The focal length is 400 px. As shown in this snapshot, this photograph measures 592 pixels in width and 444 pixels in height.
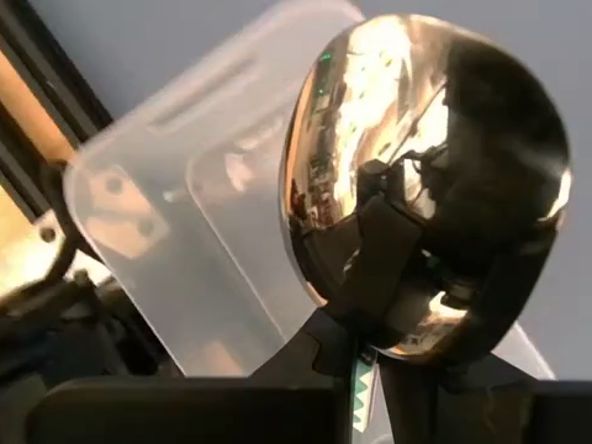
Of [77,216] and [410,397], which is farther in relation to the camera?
[77,216]

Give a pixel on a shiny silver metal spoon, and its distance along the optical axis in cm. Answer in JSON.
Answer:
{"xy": [421, 185], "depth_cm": 6.6}

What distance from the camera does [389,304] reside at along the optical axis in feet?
0.219

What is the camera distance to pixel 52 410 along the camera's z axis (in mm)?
37

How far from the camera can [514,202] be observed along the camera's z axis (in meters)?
0.062

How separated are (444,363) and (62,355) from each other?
0.389ft

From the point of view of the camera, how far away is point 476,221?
2.47 inches

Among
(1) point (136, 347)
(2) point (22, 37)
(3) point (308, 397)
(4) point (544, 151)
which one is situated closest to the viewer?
(3) point (308, 397)

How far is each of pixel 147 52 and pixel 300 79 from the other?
0.088 metres

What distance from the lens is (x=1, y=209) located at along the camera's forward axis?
0.809ft

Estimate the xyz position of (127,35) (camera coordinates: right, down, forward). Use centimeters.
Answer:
(-9.3, -10.4, 22.9)

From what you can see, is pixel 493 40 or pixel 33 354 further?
pixel 493 40

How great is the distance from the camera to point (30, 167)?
0.785 feet

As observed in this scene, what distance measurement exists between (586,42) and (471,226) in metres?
0.200

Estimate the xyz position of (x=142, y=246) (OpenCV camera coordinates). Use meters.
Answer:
(-0.092, 0.015, 0.247)

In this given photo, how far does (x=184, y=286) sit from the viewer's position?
24.9cm

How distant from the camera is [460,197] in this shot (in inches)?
2.51

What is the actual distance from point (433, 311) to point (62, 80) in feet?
0.787
